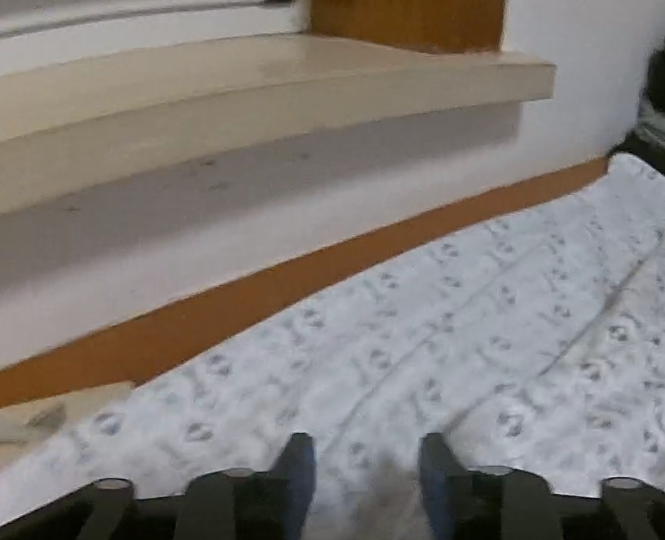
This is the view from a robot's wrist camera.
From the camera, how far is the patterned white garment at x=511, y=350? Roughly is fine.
The camera is 26 centimetres from the patterned white garment at x=511, y=350.

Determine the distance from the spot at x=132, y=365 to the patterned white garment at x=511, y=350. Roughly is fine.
17 centimetres or so.

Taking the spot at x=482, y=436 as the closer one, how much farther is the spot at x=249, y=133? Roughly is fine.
By about 4 centimetres.

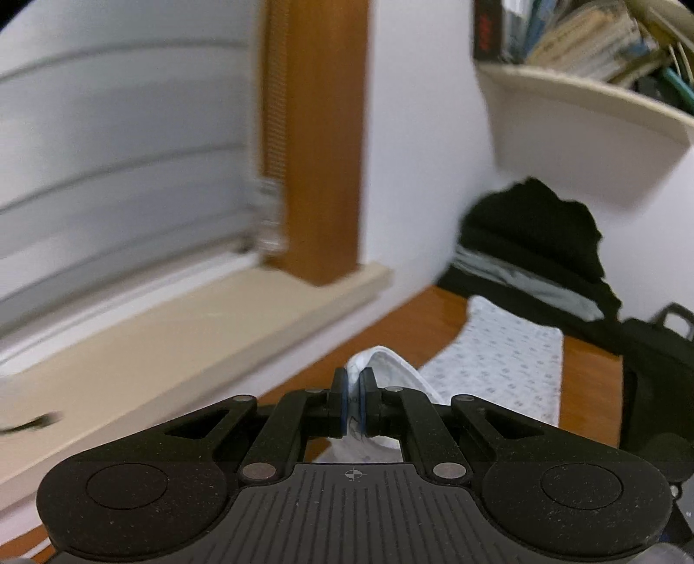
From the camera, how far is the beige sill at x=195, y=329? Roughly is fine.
The camera is 26 centimetres from the beige sill at x=195, y=329.

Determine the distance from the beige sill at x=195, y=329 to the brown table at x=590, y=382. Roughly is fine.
51 centimetres or so.

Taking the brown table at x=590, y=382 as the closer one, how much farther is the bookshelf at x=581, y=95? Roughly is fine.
By about 8 centimetres.

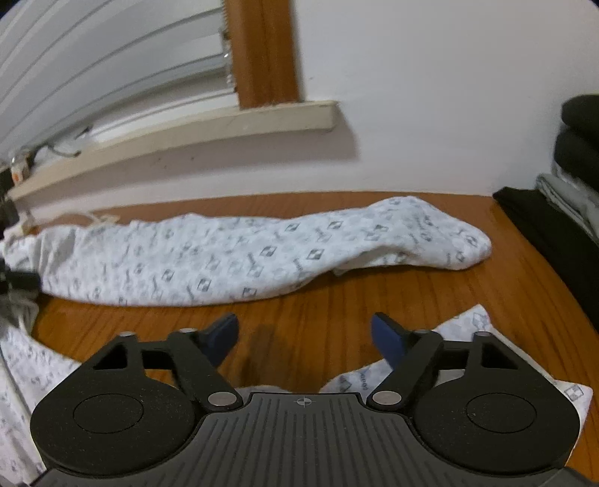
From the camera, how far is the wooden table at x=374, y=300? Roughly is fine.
The camera is 19 centimetres from the wooden table at x=374, y=300.

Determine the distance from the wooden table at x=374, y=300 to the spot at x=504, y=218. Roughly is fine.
21 centimetres or so.

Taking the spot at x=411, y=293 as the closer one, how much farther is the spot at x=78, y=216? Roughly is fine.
By about 21 centimetres.

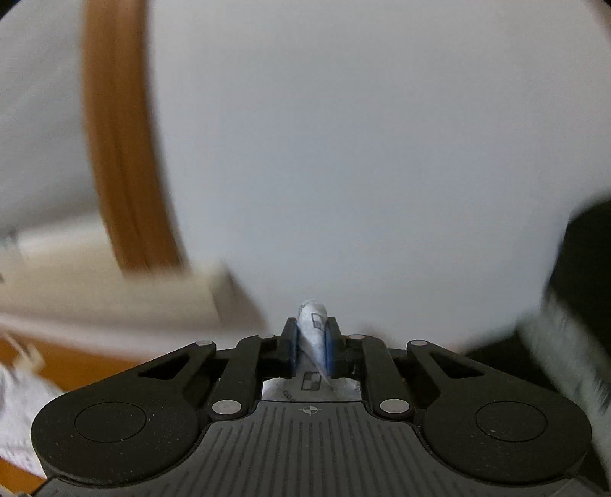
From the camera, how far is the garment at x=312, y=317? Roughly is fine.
The camera is 12 centimetres from the garment at x=312, y=317.

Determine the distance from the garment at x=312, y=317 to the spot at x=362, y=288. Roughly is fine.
11 centimetres or so.

